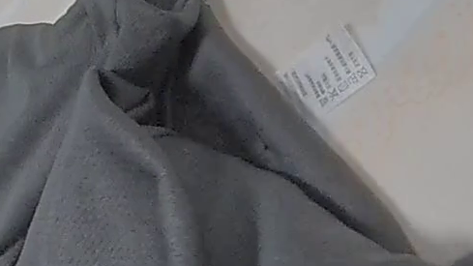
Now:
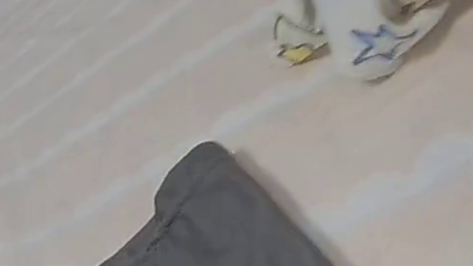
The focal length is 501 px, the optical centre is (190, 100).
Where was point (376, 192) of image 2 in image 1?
hidden
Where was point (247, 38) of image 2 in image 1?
out of view
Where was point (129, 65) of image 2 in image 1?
out of view
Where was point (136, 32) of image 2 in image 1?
out of view
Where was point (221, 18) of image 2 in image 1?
out of view
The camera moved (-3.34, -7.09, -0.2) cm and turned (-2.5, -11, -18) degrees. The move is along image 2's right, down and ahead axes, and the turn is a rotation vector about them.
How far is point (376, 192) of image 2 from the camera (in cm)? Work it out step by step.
Same point in image 1: hidden, so can't triangulate
Depth ≈ 18.4 cm
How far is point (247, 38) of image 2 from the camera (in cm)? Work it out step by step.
Same point in image 1: out of view, so can't triangulate
Depth ≈ 30.2 cm
